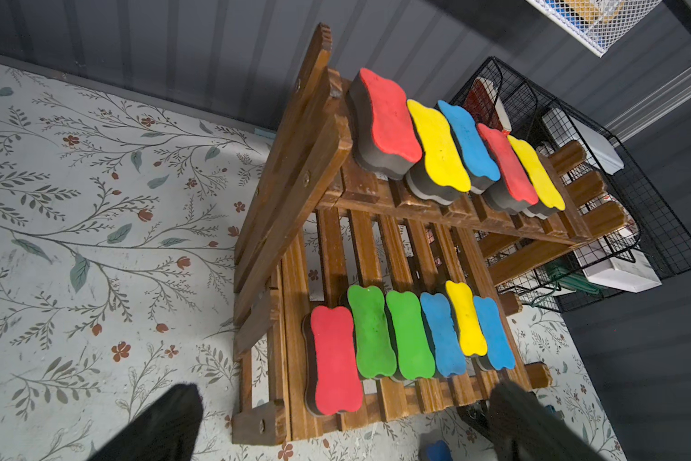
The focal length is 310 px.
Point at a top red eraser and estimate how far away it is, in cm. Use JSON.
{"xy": [518, 184], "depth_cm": 22.6}
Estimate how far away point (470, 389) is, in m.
0.289
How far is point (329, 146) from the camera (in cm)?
15.7
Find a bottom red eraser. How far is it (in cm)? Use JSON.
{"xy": [338, 386], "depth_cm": 21.4}
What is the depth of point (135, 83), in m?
0.475
